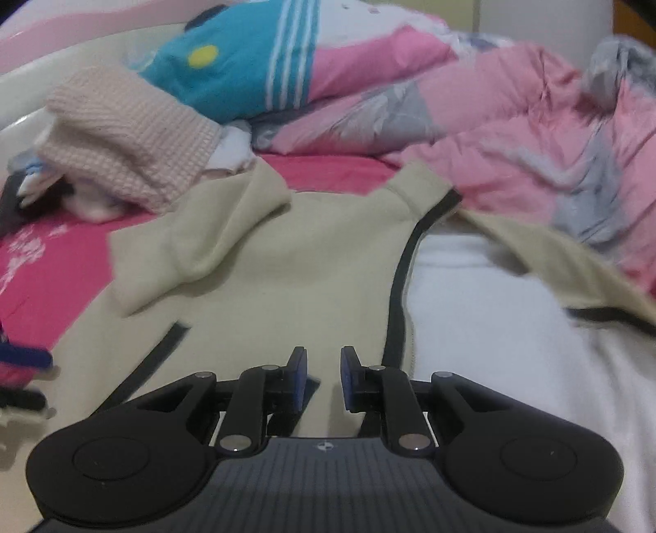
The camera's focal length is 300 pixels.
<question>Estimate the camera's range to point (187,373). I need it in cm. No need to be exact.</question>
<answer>Maybe 18cm.</answer>
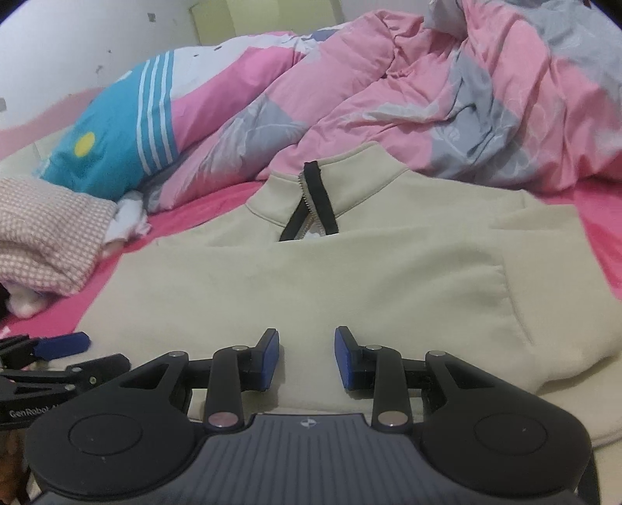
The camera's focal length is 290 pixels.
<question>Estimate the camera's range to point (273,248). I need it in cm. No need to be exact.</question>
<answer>Maybe 23cm.</answer>
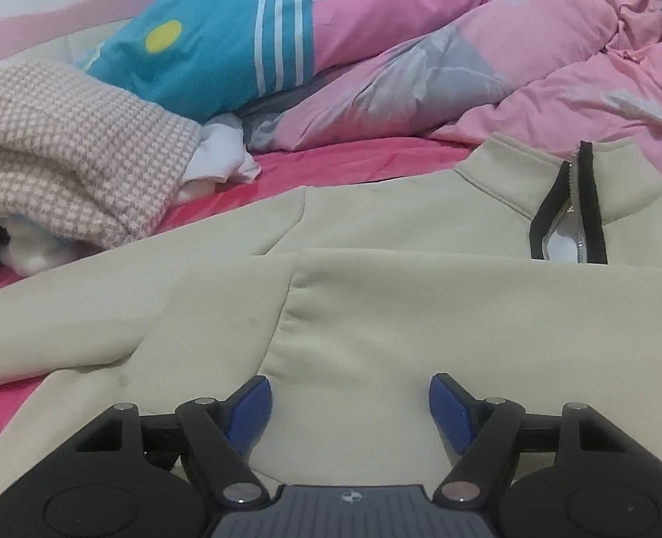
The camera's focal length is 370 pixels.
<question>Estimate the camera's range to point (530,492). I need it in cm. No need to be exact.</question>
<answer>Maybe 5cm.</answer>
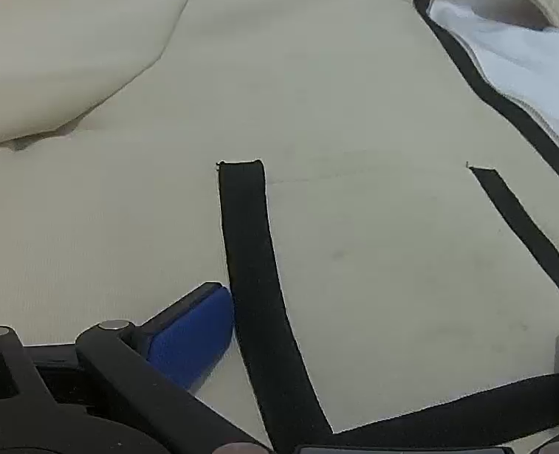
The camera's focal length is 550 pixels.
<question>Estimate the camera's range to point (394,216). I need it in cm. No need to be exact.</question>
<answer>Maybe 19cm.</answer>
